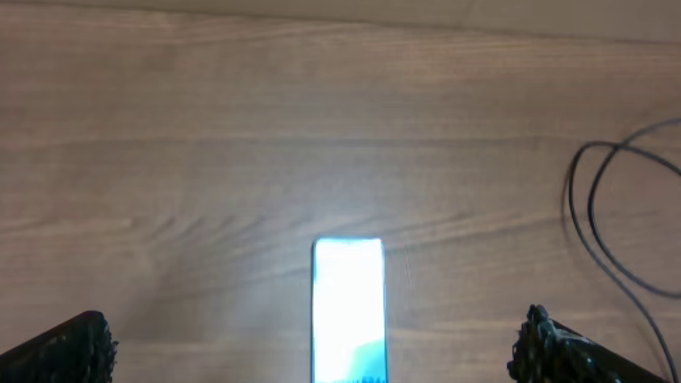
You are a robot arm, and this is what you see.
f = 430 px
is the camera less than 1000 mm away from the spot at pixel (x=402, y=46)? Yes.
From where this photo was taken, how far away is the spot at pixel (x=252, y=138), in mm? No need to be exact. 480 mm.
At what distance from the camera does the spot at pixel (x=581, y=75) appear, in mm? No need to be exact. 608 mm.
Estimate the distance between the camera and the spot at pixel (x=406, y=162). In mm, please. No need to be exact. 511 mm.
